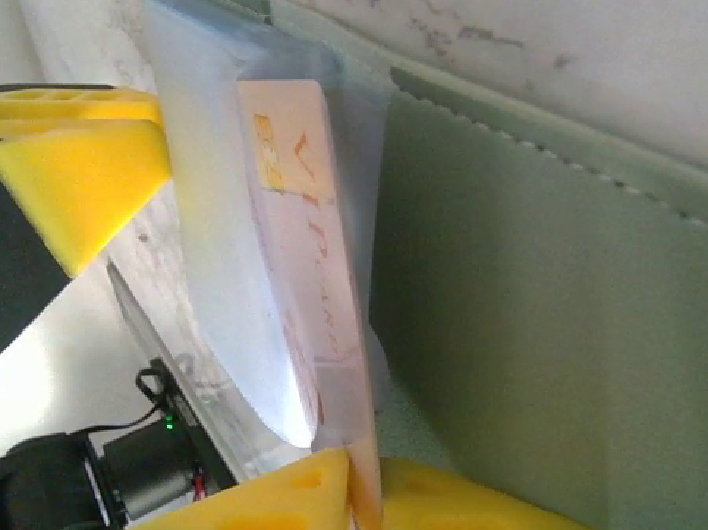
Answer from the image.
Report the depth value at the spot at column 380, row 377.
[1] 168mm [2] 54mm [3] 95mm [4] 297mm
[3]
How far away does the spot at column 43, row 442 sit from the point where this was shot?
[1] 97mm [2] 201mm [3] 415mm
[3]
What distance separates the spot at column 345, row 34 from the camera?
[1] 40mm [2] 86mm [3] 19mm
[2]
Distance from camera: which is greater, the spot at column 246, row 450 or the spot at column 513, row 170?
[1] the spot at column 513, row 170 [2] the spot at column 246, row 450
[2]
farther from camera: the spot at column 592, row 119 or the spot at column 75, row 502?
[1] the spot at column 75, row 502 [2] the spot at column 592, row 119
[1]
